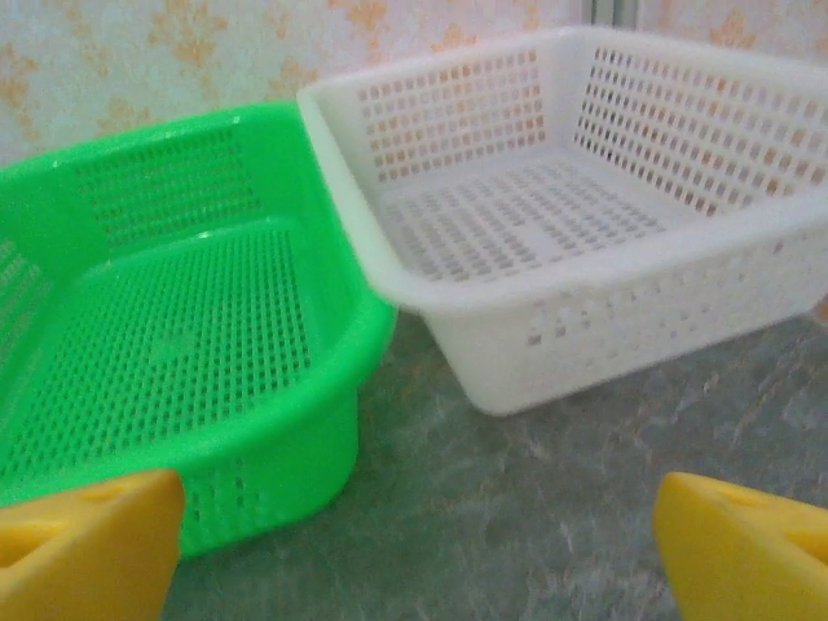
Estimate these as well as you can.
On a centred gripper, which side is a bumper pad against the green basket located at 194,324 least needed, left or right?

Right

After exchanging the two side halves of this picture, would the right half contain the part of the white basket located at 593,203?

No

